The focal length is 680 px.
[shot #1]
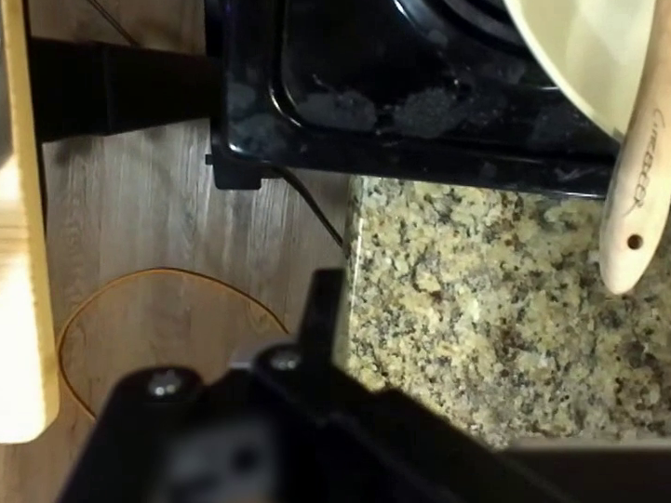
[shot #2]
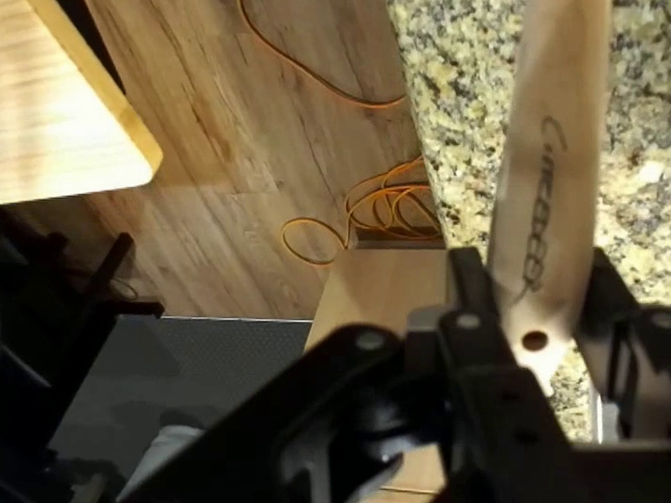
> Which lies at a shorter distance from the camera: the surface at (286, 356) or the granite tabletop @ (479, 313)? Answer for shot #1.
surface at (286, 356)
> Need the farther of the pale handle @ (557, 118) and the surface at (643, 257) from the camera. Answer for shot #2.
surface at (643, 257)
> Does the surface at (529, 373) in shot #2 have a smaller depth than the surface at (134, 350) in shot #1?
yes
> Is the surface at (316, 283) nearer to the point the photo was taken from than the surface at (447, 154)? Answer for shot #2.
no
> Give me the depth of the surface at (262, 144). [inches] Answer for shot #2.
67.2
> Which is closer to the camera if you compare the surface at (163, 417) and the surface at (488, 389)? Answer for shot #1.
surface at (163, 417)
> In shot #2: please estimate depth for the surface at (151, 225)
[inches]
82.8
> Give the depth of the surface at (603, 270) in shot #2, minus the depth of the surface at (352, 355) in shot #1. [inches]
-11.1
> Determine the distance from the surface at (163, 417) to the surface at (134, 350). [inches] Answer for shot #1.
54.1
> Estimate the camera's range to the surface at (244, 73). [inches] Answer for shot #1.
13.1
